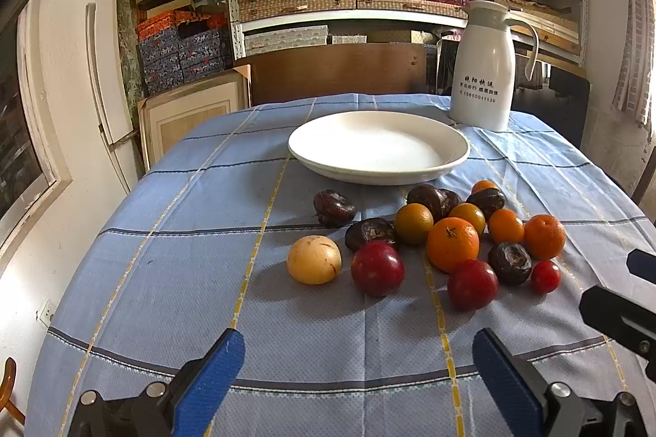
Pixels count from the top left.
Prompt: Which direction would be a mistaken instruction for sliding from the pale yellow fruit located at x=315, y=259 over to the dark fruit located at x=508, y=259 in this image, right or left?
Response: left

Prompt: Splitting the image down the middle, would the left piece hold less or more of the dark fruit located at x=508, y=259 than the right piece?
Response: less

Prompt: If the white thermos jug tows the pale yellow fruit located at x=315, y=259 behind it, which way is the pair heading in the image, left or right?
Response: right

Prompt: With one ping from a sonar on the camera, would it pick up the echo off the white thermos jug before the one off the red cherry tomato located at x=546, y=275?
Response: no

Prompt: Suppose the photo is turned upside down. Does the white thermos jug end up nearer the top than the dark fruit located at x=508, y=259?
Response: no

